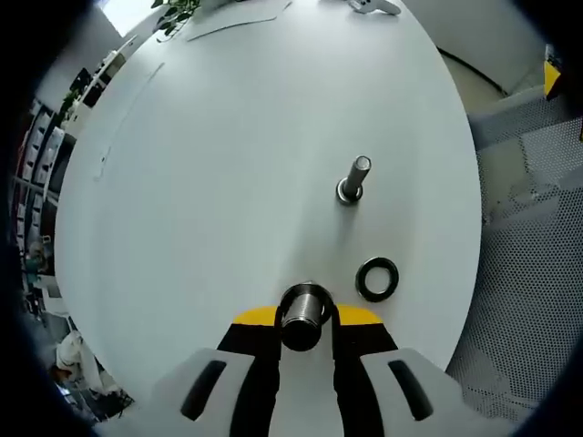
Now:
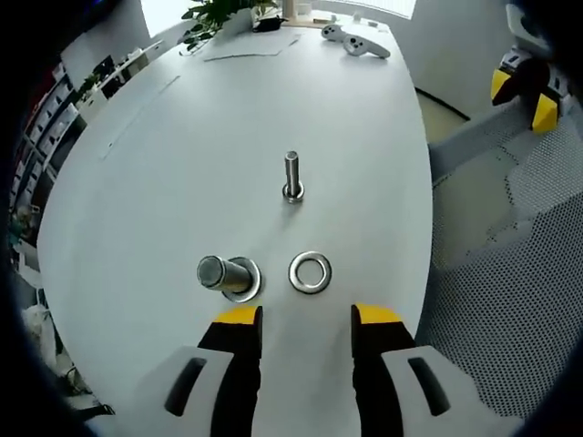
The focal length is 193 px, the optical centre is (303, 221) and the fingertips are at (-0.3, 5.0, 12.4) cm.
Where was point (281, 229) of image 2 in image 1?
[341, 237]
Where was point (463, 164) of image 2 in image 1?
[503, 142]
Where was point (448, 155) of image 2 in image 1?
[488, 130]
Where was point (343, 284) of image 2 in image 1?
[412, 287]
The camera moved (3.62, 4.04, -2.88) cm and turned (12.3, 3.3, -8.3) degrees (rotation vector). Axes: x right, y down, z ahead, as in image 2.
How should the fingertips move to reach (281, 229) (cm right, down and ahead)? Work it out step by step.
Match in image 1: (341, 237)
Lens distortion: small
Corrected for the turn = (341, 237) rotated by (-12.3, -3.3, 8.3) degrees = (325, 284)
Parallax in y = 284 - 229 = 55 px
Pixels from centre = 284 - 221 = 63 px
Depth = (focal length * move down - pixels from centre * move ahead) / parallax = (193 * 4.04 - 63 * (-2.88)) / 55 = (779.72 - (-181.44)) / 55 = 961.16 / 55 = 17.5 cm
Right of the camera = (x - centre x) * depth / focal length = (281 - 303) * 17.5 / 193 = -2.0 cm
Down from the camera = (y - centre y) * depth / focal length = (229 - 221) * 17.5 / 193 = 0.7 cm
From the fingertips = (right, down, depth) - fingertips = (-2.0, 0.7, 17.5) - (-0.3, 5.0, 12.4) = (-1.7, -4.3, 5.1) cm
Would closing now pinch that exact spot? no
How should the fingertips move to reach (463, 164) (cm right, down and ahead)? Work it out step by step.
Match in image 1: (503, 142)
Lens distortion: too large to triangulate
Estimated depth ≈ 18.0 cm
Right of the camera ≈ 20.9 cm
Down from the camera ≈ -7.5 cm
From the fingertips = (right, down, depth) - fingertips = (20.9, -7.5, 18.0) - (-0.3, 5.0, 12.4) = (21.2, -12.5, 5.6) cm
Would closing now pinch that exact spot? no
